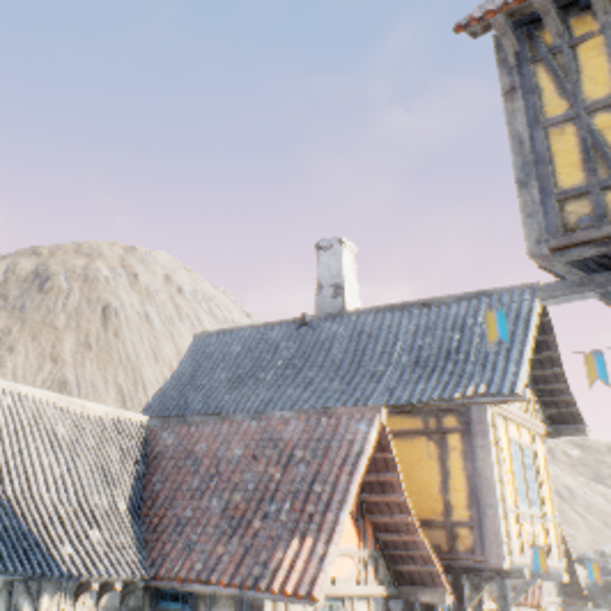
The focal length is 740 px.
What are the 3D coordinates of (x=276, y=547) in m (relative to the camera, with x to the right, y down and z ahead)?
(-0.59, 3.67, 12.20)

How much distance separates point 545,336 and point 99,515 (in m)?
11.5

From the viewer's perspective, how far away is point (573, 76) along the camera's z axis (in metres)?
8.69

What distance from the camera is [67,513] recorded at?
1232 centimetres

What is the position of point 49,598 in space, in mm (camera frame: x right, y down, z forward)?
(-3955, 4399, 11331)

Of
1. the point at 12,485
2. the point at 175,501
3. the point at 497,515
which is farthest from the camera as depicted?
the point at 497,515

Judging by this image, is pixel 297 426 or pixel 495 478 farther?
pixel 495 478

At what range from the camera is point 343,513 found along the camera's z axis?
488 inches

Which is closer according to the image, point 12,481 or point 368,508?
point 12,481

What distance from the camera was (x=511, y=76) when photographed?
9.27 m

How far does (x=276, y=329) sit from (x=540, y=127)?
14.0 m

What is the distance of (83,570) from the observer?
11323 mm

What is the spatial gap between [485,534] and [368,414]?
3.92 metres

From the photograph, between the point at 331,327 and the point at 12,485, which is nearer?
the point at 12,485

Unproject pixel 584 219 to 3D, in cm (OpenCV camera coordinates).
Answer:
(276, -95, 829)

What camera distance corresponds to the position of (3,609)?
1058 cm

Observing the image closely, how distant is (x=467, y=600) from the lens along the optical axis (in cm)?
1675

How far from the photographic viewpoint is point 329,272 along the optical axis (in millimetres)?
22043

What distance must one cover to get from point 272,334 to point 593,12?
14.4 m

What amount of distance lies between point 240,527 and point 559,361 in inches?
390

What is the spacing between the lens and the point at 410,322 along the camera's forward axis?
1972 centimetres

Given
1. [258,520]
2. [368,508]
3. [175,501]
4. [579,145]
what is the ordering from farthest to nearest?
1. [368,508]
2. [175,501]
3. [258,520]
4. [579,145]

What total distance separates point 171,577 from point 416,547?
194 inches
